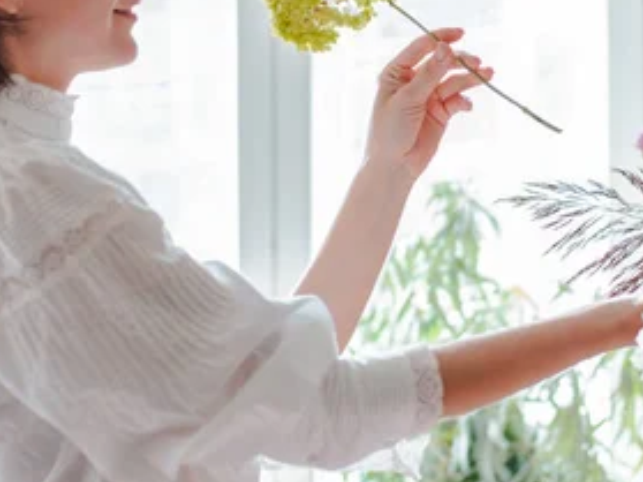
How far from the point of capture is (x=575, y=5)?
2.54 metres

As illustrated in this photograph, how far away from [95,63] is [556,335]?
491 mm

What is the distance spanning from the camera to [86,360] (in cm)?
116

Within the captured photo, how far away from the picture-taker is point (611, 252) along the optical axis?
128cm

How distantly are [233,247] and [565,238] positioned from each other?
1.41 m

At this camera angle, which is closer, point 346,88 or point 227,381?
point 227,381

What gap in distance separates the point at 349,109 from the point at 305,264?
10.8 inches

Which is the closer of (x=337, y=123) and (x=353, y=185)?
(x=353, y=185)

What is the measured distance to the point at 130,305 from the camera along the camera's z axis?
116cm

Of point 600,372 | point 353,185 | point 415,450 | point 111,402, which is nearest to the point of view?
point 111,402

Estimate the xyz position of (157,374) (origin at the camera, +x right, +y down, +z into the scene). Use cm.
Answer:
(-12, 10, 116)

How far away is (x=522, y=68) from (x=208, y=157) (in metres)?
0.56

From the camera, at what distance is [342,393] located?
1177 millimetres

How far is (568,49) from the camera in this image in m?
2.55

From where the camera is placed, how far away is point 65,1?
1350mm

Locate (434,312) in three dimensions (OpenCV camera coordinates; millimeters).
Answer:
(177, 112, 2417)

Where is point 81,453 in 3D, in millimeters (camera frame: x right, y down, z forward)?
(-189, 168, 1251)

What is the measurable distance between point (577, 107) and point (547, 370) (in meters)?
1.37

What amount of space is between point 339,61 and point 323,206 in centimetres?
25

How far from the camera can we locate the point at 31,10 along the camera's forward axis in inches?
52.8

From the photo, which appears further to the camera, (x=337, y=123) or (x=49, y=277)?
(x=337, y=123)

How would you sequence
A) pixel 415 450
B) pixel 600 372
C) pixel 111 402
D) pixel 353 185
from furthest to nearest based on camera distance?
pixel 600 372 → pixel 353 185 → pixel 415 450 → pixel 111 402

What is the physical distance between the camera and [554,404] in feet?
7.67
